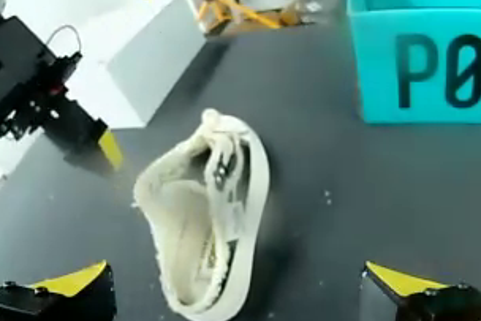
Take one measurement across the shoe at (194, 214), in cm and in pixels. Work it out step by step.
Actual span ≈ 12.5 cm
Edges: (136, 203), (259, 227)
Span in the image = √((259 − 136)² + (227 − 203)²) = 125 px
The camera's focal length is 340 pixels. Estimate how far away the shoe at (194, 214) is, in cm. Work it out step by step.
Depth = focal length × actual span / span in the image = 340 × 12.5 / 125 = 34.0 cm
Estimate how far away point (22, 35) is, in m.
0.24
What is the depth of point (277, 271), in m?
0.32
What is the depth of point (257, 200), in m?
0.35
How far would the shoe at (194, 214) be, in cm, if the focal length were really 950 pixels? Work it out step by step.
Depth = focal length × actual span / span in the image = 950 × 12.5 / 125 = 95.0 cm
